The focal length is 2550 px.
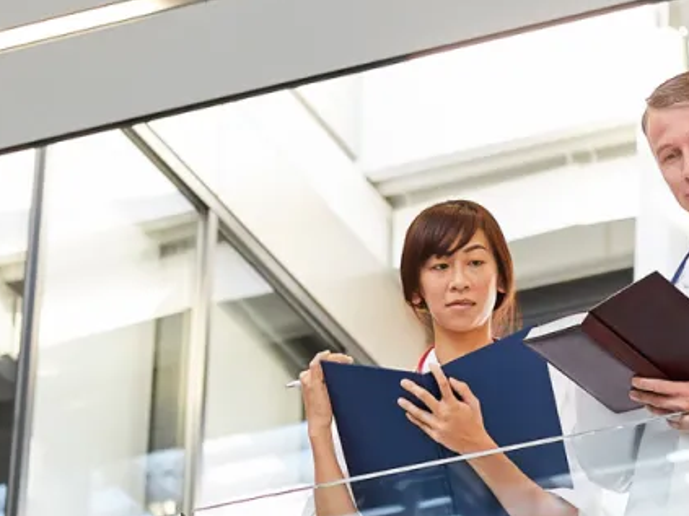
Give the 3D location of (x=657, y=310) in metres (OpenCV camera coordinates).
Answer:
(0.47, 0.08, 3.80)

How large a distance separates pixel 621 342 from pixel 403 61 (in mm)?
1756

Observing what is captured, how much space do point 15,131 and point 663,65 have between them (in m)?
5.36

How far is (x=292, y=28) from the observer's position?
5365 millimetres

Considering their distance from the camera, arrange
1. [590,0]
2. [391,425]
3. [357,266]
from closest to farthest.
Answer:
[391,425]
[590,0]
[357,266]

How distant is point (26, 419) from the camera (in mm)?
9379

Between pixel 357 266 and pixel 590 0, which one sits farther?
pixel 357 266

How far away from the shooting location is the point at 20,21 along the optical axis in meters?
5.30

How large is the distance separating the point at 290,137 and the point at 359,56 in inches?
227

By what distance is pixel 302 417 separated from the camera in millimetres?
11593

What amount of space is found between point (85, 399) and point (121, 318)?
19.1 inches

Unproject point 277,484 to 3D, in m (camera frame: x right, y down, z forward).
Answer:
(-0.28, 0.94, 10.66)

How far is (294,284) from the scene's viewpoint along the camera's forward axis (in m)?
11.4

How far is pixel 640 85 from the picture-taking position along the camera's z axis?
10.9 meters

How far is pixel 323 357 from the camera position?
429cm

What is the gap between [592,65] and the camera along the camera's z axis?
11094 millimetres

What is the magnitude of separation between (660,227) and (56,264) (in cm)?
240

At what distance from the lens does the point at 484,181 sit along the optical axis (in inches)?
456

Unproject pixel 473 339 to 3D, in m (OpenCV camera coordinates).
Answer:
(0.23, 0.14, 4.46)

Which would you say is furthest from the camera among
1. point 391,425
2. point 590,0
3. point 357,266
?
point 357,266

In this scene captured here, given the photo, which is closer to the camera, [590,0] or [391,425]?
[391,425]

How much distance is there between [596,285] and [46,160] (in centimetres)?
289
